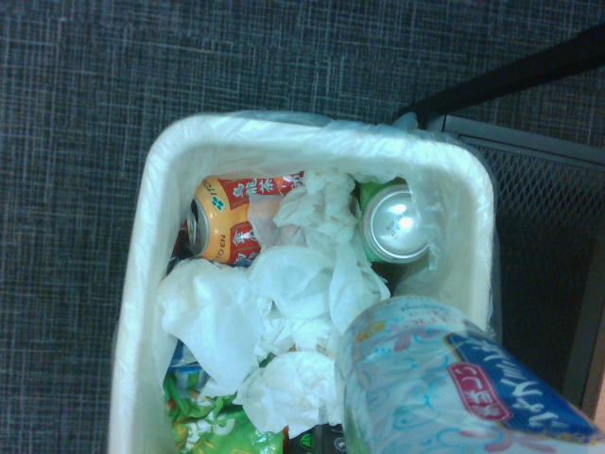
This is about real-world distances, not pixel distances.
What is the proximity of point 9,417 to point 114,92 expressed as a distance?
34.8 cm

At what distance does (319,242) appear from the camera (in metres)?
0.393

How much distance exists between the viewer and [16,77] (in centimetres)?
54.3

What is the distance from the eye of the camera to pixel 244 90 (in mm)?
574

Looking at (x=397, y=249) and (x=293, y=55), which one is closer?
(x=397, y=249)

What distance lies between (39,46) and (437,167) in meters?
0.412

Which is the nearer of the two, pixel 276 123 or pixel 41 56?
pixel 276 123

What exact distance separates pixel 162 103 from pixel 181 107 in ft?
0.060

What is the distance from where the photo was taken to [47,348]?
585mm

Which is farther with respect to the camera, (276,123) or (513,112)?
(513,112)

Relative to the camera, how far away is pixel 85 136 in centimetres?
55.8

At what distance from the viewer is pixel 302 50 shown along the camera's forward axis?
578 mm

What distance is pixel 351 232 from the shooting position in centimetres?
39.3

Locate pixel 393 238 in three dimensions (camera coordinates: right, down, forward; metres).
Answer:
(0.057, 0.011, 0.361)

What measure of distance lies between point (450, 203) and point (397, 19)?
12.44 inches

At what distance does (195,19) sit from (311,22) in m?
0.114

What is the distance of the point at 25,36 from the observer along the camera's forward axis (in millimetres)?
539

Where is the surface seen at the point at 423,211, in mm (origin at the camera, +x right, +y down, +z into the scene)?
(74, -6, 358)

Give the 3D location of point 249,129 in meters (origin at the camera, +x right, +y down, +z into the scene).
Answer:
(-0.028, -0.047, 0.294)

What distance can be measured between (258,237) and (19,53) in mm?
326

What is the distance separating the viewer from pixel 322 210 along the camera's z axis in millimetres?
397
